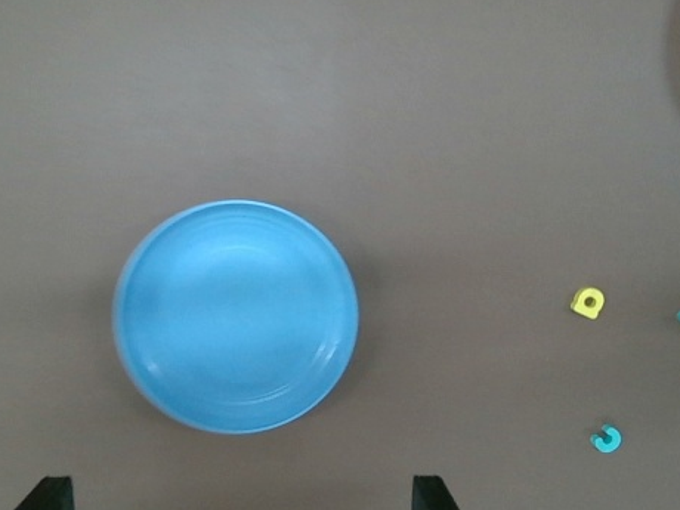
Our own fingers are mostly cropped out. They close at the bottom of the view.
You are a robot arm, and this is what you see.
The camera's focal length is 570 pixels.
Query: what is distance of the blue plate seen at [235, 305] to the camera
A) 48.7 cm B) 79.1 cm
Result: A
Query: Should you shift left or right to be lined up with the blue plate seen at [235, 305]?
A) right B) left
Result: B
